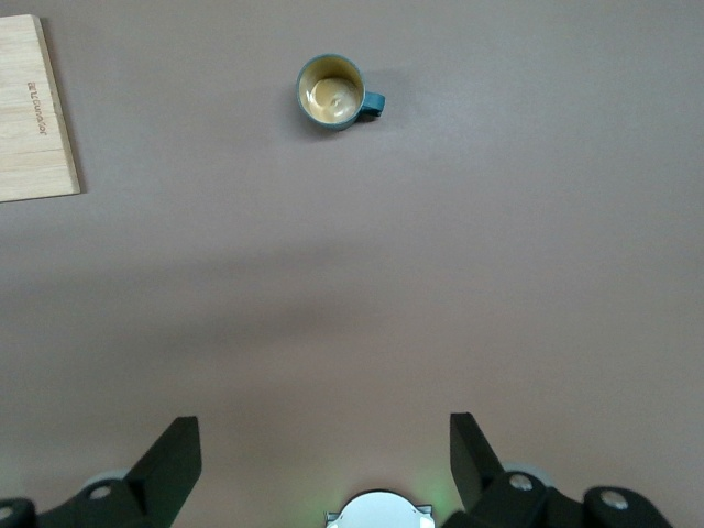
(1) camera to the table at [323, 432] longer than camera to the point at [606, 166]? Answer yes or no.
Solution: Yes.
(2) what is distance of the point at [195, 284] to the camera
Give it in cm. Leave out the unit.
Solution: 65.9
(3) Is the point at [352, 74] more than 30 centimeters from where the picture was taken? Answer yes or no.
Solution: Yes.
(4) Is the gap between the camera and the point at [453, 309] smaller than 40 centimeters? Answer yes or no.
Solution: No.
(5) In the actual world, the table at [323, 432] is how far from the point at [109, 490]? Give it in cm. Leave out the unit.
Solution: 64.5
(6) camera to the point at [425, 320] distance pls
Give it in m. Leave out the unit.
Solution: 0.665
